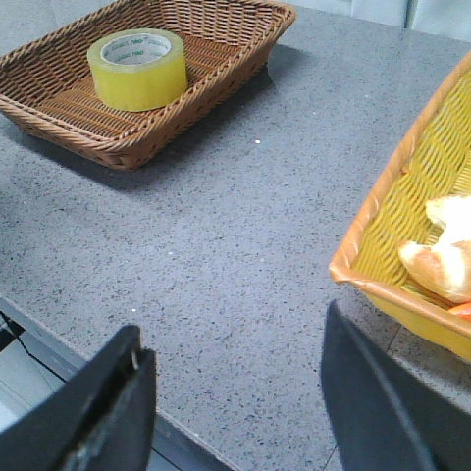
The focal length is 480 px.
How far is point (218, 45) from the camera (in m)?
0.67
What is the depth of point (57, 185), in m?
0.49
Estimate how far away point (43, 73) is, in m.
0.59
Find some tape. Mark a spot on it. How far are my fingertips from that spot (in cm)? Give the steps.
Where the fingertips would meet: pixel (237, 356), depth: about 11.7 cm
Tape: pixel (155, 71), depth: about 53.0 cm
Ahead = object depth - fingertip depth = 53.0 - 11.7 = 41.3 cm
Right of the fingertips: about -7.9 cm
Down from the fingertips: about -19.9 cm
Straight-line distance = sqrt(ahead^2 + right^2 + down^2) = sqrt(41.3^2 + (-7.9)^2 + (-19.9)^2) = 46.5 cm
